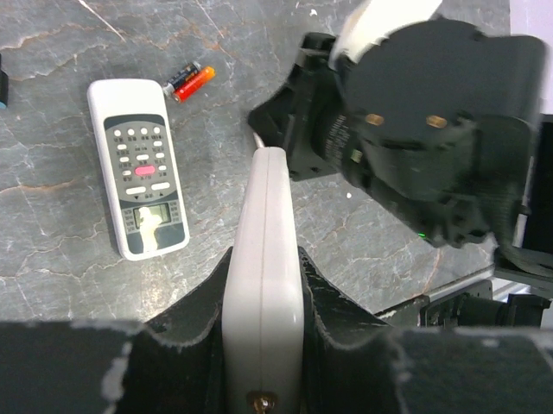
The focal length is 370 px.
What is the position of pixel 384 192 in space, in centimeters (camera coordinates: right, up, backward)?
(6.1, 0.8, -21.0)

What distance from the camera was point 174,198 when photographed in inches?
11.46

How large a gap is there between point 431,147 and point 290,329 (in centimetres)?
8.8

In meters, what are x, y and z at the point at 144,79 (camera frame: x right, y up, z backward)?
(-0.099, 0.096, -0.278)

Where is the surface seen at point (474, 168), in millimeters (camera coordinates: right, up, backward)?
(78, 15, -146)

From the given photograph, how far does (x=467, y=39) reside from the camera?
0.131 metres

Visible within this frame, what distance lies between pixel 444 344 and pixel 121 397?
0.030 meters

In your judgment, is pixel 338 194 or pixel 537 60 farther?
pixel 338 194

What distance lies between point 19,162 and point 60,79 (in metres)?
0.065

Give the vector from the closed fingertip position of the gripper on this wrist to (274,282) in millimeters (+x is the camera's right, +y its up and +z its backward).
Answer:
(3, 3, 69)

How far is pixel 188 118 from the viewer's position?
314 millimetres

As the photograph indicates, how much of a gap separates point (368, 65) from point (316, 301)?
99mm

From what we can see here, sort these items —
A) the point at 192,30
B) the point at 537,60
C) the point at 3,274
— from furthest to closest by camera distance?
the point at 192,30, the point at 3,274, the point at 537,60

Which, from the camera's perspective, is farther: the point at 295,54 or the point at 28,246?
the point at 295,54

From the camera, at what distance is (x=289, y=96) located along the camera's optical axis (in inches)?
10.94

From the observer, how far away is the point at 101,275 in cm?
27.4

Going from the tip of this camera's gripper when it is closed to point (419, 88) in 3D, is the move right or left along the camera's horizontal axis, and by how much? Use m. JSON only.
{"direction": "right", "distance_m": 0.055}

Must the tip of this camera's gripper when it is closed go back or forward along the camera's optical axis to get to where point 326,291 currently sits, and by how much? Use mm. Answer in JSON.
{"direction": "back", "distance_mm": 50}

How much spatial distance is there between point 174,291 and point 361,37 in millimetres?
235

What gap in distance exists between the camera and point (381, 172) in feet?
0.533

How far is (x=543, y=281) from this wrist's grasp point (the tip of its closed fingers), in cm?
12.3

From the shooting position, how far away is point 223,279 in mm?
108

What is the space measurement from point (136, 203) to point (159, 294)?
0.259 feet

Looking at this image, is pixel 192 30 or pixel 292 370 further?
pixel 192 30

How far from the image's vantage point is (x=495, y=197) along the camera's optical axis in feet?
0.509

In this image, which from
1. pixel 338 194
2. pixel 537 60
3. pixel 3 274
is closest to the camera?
pixel 537 60

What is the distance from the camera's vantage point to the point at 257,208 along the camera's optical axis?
11.5 cm
